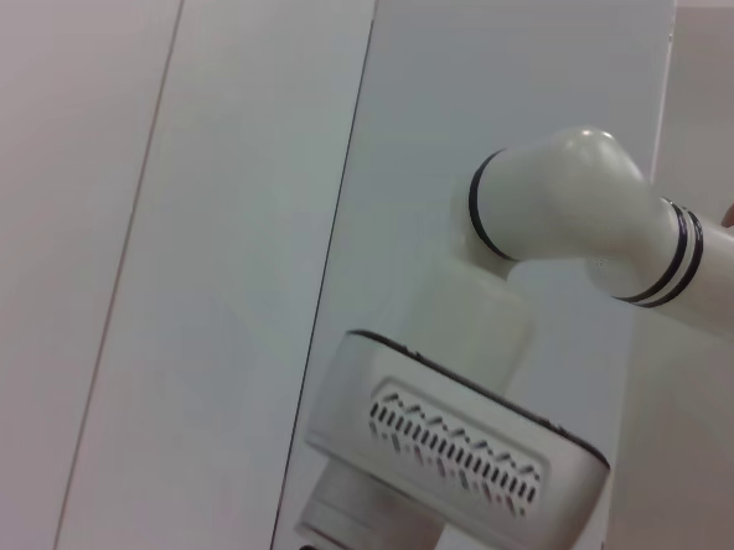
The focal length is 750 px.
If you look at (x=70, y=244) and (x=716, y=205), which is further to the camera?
(x=716, y=205)

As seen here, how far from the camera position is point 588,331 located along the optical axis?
87.8cm

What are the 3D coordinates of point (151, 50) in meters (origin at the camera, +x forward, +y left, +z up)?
(0.634, 0.179, 0.188)

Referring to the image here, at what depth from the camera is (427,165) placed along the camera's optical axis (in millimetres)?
968

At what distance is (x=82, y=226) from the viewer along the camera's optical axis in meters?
0.576

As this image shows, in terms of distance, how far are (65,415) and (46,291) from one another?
0.099 m

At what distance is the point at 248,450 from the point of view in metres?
0.845

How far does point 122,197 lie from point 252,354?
274mm

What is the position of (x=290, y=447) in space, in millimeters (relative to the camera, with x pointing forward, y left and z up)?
(940, 95, -215)

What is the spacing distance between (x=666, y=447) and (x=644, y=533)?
0.641 feet

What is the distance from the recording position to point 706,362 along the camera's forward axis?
1.731 meters

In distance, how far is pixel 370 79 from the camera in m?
1.011

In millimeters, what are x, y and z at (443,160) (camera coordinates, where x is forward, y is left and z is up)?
(964, -97, 147)

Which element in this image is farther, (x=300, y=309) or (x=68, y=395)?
(x=300, y=309)

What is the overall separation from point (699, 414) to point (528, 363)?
1.013m

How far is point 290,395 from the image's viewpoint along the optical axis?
92.7 cm

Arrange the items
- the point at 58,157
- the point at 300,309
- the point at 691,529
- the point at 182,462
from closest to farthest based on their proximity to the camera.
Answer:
the point at 58,157 < the point at 182,462 < the point at 300,309 < the point at 691,529

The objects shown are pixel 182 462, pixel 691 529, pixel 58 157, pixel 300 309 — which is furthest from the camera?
pixel 691 529

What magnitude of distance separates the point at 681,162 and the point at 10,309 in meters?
1.699

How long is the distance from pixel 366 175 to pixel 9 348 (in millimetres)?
556

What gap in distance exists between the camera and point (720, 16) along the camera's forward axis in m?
1.900

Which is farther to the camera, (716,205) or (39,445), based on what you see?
(716,205)

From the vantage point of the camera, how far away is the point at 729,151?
1.833 metres
